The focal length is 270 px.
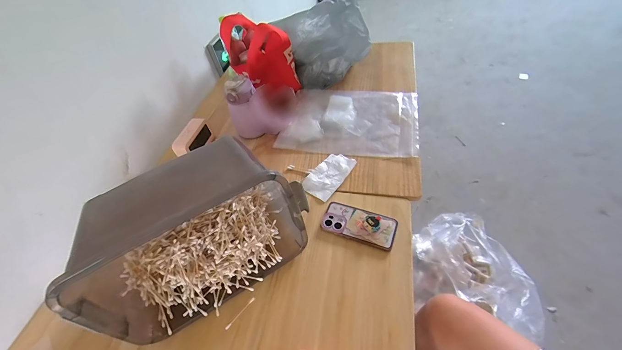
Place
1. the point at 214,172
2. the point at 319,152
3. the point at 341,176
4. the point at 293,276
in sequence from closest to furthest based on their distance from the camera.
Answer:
the point at 214,172 < the point at 293,276 < the point at 341,176 < the point at 319,152

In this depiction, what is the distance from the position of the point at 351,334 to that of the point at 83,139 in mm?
771

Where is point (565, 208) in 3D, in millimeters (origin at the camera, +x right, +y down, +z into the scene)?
(1099, 145, 1174)

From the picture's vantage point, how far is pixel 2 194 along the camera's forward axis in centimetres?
55.2

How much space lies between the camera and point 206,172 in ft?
1.543

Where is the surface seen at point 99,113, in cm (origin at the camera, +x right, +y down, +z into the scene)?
(-55.3, -16.1, 71.0)

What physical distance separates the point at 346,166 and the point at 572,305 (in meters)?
0.964

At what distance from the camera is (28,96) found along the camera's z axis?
23.24 inches

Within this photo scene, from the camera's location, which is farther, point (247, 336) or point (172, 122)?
point (172, 122)

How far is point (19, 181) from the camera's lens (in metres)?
0.576

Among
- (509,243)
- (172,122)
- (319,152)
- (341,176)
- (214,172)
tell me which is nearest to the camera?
(214,172)

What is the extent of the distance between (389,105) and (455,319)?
62.3cm

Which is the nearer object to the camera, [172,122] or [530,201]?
[172,122]

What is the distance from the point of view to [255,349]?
501 mm

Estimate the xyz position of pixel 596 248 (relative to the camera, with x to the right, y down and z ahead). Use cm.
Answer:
(108.0, 28.0, 102.7)

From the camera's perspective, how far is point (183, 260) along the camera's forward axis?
0.546m

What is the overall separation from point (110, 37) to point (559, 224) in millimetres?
1688

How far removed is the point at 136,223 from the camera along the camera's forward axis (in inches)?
16.45

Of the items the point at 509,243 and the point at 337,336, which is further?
the point at 509,243

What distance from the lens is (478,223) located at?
1068mm

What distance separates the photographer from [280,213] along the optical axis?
2.073 feet

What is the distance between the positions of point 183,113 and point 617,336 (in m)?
1.636

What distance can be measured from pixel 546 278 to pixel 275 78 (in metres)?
1.217
